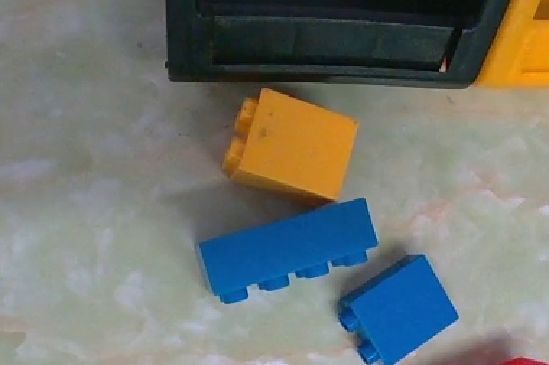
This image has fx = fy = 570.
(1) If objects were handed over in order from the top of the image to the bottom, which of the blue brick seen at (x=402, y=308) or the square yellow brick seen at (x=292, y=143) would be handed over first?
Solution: the square yellow brick
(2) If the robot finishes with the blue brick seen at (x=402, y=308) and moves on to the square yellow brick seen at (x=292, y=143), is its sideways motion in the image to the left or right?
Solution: left
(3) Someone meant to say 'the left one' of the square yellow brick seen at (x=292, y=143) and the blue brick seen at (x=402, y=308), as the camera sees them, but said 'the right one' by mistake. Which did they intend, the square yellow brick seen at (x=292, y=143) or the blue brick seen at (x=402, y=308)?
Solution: the square yellow brick
